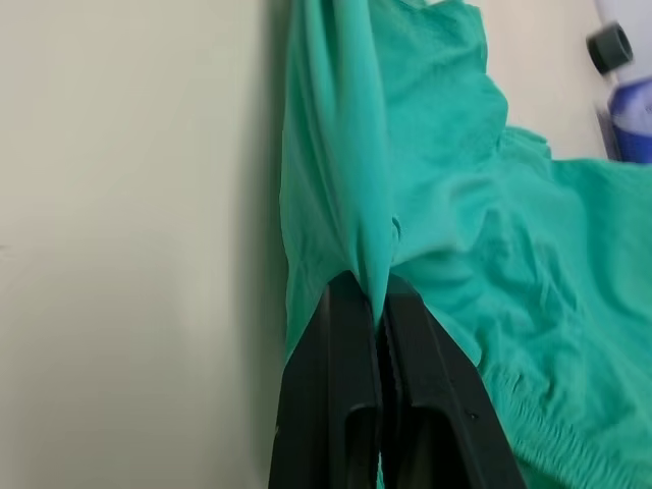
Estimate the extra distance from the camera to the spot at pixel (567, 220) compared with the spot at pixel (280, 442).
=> Approx. 22.2 cm
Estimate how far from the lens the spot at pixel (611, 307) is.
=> Approx. 27.0 cm
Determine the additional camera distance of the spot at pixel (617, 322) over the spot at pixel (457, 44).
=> Approx. 4.3 cm
